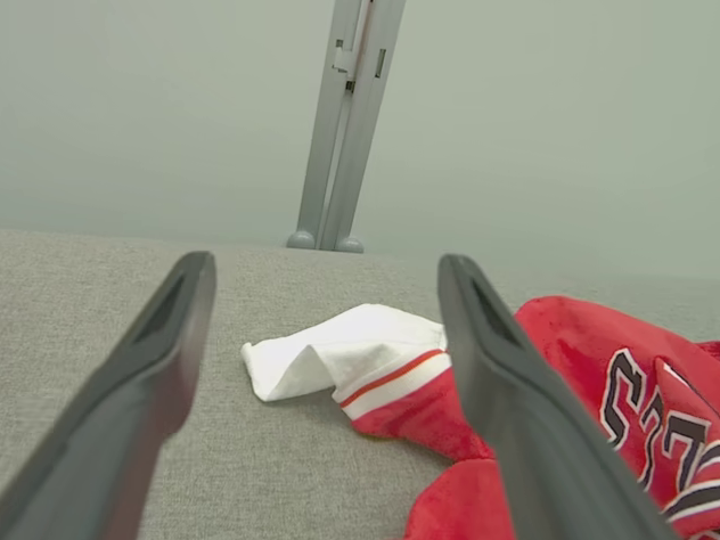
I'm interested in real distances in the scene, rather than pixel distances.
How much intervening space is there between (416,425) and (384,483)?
31mm

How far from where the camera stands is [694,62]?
0.78 metres

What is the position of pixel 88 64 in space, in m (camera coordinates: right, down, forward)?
(-0.316, -0.240, 0.609)

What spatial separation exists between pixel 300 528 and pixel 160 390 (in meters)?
0.18

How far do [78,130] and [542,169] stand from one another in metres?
0.63

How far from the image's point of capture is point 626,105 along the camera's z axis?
79.2 centimetres

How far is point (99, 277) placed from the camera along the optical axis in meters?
0.36

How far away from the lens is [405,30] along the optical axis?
0.67 meters

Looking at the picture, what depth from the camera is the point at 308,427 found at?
28.3cm

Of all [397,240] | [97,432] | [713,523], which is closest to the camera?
[97,432]

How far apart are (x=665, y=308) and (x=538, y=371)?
50.1 centimetres

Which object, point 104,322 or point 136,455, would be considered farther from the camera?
point 104,322

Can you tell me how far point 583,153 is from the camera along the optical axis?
2.674ft

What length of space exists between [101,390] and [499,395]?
5.4 cm

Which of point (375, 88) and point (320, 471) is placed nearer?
point (320, 471)

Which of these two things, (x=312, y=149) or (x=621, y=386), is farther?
(x=312, y=149)

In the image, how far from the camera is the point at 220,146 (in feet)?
2.28

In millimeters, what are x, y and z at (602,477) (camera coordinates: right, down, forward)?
(27, 23, 66)

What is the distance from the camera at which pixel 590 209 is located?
869mm

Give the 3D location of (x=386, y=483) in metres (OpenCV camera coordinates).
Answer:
(0.012, 0.099, 0.265)

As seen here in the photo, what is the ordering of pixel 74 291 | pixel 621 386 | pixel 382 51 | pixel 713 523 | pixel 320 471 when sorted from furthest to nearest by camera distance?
pixel 382 51
pixel 74 291
pixel 621 386
pixel 320 471
pixel 713 523

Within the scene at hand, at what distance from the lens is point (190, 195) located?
28.32 inches

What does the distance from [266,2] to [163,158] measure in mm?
230
